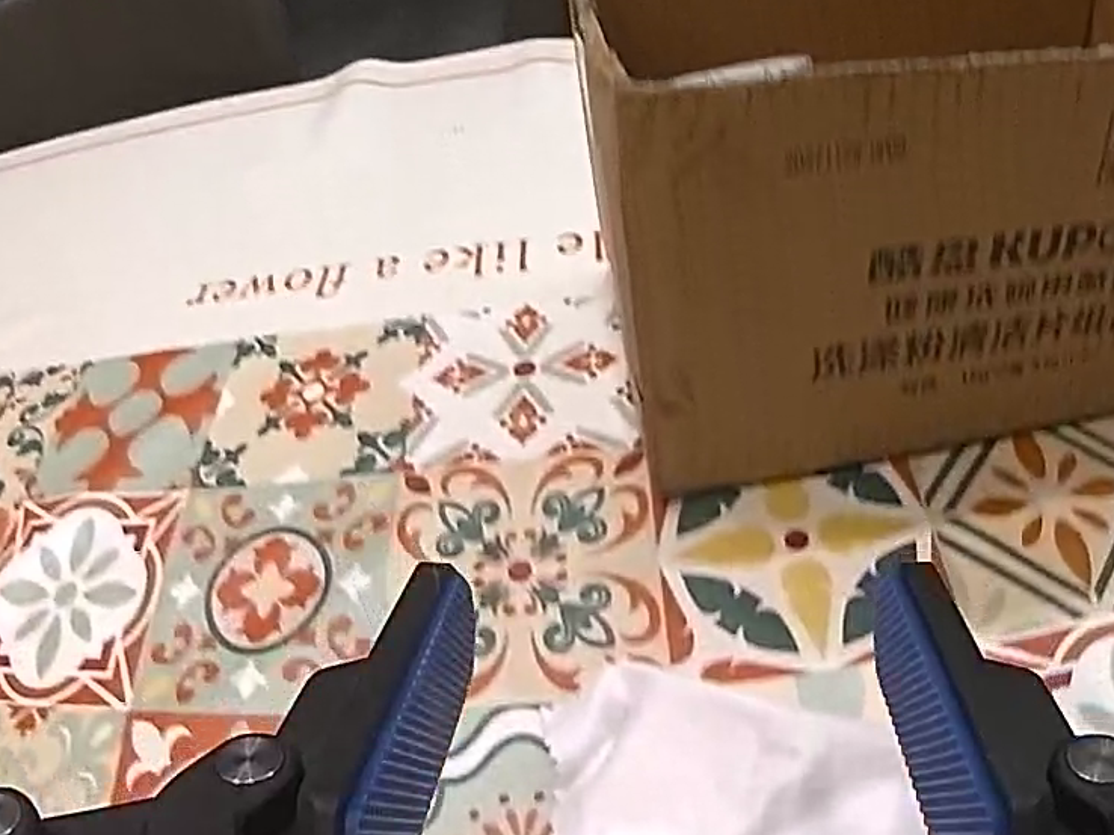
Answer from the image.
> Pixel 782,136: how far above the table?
Its height is 13.4 cm.
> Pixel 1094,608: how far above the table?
Its height is 0.0 cm.
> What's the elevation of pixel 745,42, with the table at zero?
It's 9.8 cm up.
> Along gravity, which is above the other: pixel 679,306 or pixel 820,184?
Pixel 820,184 is higher.
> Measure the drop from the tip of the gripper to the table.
The tips are 13.4 cm up.
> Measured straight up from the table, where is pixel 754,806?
It's 1.6 cm up.
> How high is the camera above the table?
It's 24.7 cm up.
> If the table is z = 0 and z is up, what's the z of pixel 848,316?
Its height is 7.3 cm.
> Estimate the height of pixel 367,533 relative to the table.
It's 0.0 cm up.
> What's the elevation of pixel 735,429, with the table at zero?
It's 3.3 cm up.
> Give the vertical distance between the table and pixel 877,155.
It's 12.6 cm up.
